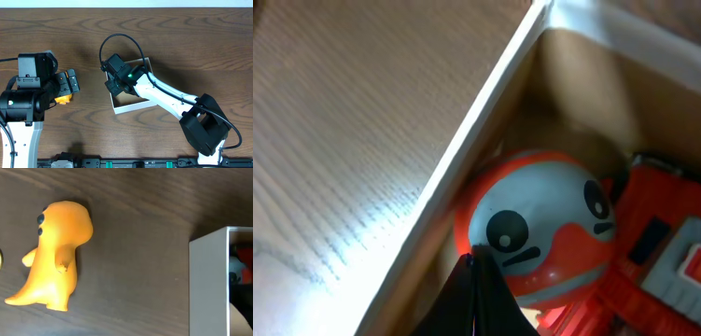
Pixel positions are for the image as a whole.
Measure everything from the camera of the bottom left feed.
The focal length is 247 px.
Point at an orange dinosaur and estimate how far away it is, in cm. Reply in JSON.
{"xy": [53, 259], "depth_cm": 28.6}
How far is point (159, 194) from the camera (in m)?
0.371
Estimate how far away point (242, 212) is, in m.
0.381
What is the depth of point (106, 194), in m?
0.364
